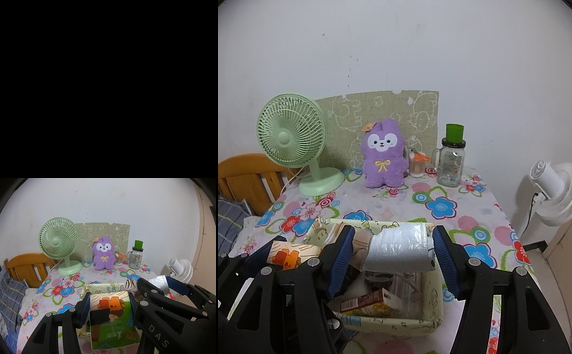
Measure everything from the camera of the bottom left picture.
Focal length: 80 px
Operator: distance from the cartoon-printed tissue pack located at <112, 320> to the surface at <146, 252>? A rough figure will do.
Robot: about 69 centimetres
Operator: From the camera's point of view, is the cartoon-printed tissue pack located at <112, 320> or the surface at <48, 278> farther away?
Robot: the surface at <48, 278>
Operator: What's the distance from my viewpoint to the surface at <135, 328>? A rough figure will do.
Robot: about 7 centimetres
